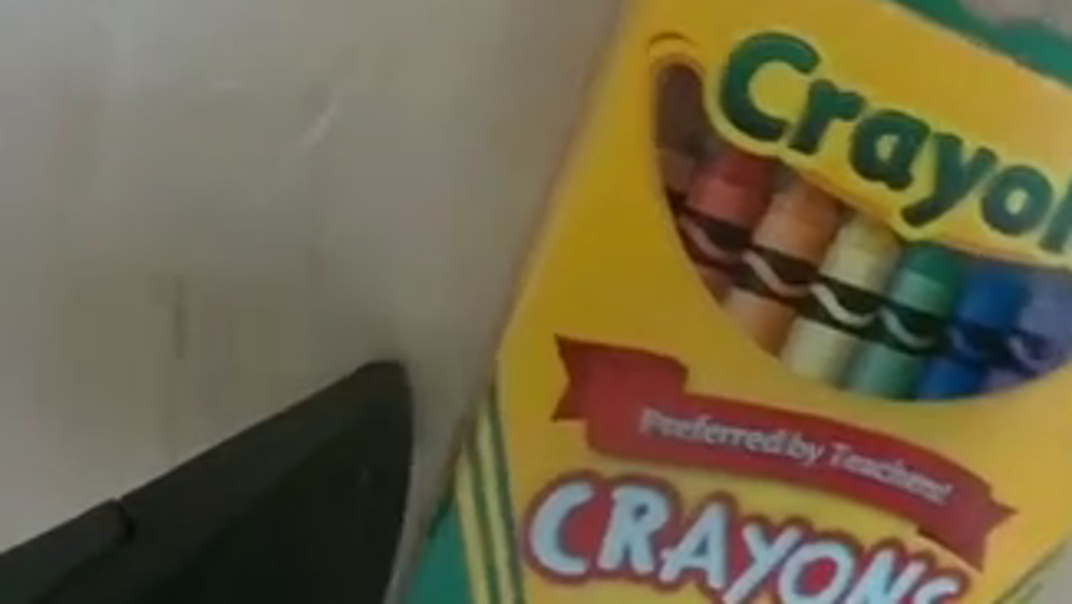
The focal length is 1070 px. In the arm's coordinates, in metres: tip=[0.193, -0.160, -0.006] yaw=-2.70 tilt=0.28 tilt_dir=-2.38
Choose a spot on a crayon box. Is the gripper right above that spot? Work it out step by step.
Crayon box: at (879, 364)
Where the gripper would land: (769, 411)
Gap right in the image: about 0.010 m
Gap up in the image: about 0.005 m
Image right, in the arm's axes = (cos(yaw), sin(yaw)) = (cos(-2.70), sin(-2.70)) = (-0.904, -0.427)
Image up, in the arm's axes = (-sin(yaw), cos(yaw)) = (0.427, -0.904)
Move = gap right * image right + gap up * image up = 0.010 * (-0.904, -0.427) + 0.005 * (0.427, -0.904) = (-0.007, -0.009) m
New position = tip + move = (0.193, -0.160) + (-0.007, -0.009) = (0.186, -0.169) m
Distance to move = sqrt((-0.007)^2 + (-0.009)^2) = 0.011 m
Lined up (within 0.02 m)? 0.011 < 0.02, so yes
